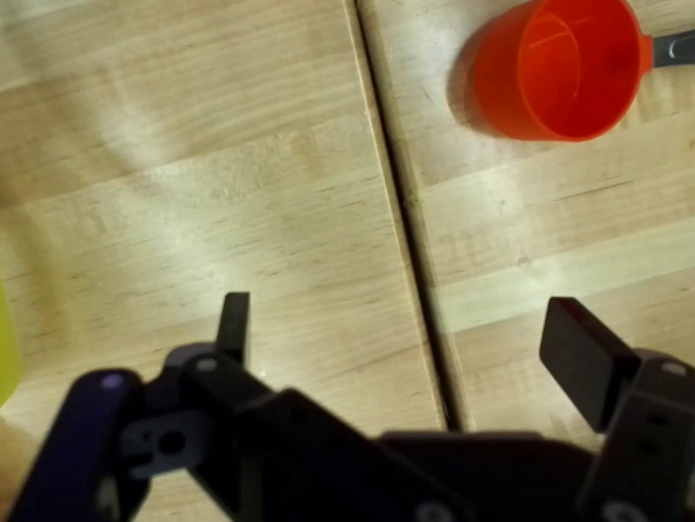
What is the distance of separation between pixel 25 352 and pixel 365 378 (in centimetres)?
17.8

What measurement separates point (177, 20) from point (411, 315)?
0.600ft

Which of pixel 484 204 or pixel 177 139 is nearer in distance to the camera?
pixel 177 139

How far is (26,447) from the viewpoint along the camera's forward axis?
27.5 centimetres

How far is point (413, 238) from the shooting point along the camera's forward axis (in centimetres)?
27.9

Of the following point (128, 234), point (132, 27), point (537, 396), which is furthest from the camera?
point (537, 396)

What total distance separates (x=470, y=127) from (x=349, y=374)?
0.460ft

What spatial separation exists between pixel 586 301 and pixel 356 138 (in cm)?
14.9

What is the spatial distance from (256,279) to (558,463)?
0.195 m

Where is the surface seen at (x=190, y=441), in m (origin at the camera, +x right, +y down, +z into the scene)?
(-0.034, 0.039, 0.112)

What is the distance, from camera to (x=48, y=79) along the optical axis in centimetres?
23.5

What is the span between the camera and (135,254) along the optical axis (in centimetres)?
25.8

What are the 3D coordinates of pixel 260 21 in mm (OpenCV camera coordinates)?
(-40, -110, 241)

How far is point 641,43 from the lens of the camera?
0.232m

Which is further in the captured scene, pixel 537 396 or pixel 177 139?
pixel 537 396

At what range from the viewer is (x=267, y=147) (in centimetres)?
25.4

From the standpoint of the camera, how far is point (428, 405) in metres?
0.295

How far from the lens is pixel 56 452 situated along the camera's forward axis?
8.5cm

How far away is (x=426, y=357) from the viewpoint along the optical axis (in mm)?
289

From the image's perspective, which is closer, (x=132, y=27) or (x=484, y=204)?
(x=132, y=27)

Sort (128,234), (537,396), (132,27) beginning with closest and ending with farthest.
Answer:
(132,27) → (128,234) → (537,396)

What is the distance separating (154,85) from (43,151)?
62mm

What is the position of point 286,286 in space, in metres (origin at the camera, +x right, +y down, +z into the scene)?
(-0.032, 0.013, 0.271)
